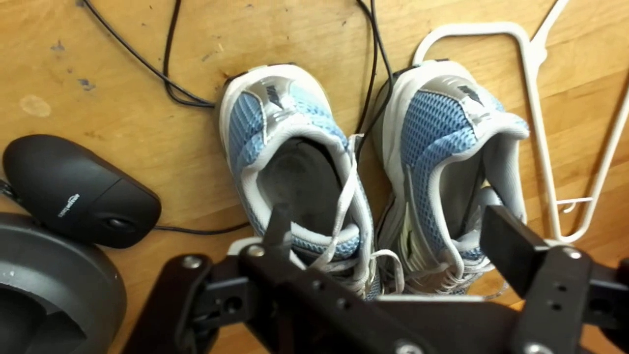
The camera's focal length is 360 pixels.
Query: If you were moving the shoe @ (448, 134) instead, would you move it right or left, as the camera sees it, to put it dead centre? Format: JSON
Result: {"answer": "left"}
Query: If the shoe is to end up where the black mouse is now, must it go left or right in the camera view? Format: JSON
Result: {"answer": "left"}
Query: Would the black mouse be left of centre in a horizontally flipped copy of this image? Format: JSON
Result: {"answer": "no"}
